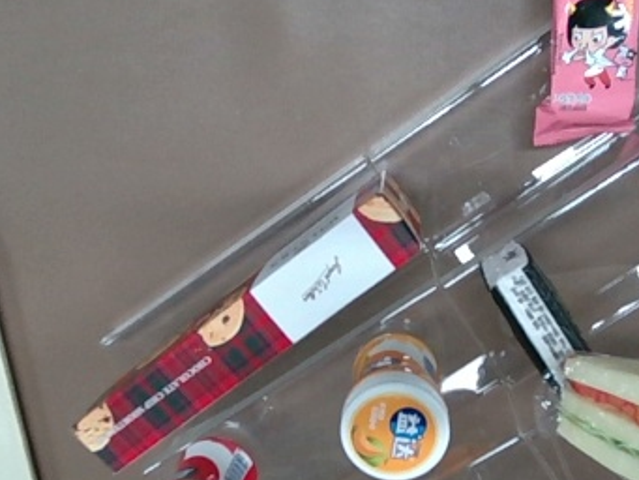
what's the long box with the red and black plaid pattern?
a box of chocolate chip cookies

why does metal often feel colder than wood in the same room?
metal conducts heat away from your hand faster than wood does.

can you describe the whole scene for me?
several packaged snacks and other items sit in and around clear plastic dividers on a brownish surface. there's a long red plaid box with cookies pictured on it, a round tub with an orange and white lid, and a pink packet with a cartoon character. a dark item with a white label and something that looks like a wrapped sandwich are off to the right.

Where along the depth axis is the spot at pixel (x=64, y=370), counting from the camera?
Its depth is about 56.0 centimetres.

The spot at pixel (x=544, y=366) and the spot at pixel (x=30, y=297): which one is nearer to the camera?
The spot at pixel (x=544, y=366) is nearer the lens.

Which has more distance from the camera: the spot at pixel (x=133, y=265) or the point at (x=534, y=304)?
the spot at pixel (x=133, y=265)

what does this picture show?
it shows an assortment of packaged food items arranged among clear plastic dividers, seen from above.

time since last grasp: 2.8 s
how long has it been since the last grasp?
it's been 2.8 seconds since the last grasp.

Find the distance between the spot at pixel (x=400, y=87) and the camera.
49.0 centimetres or so.

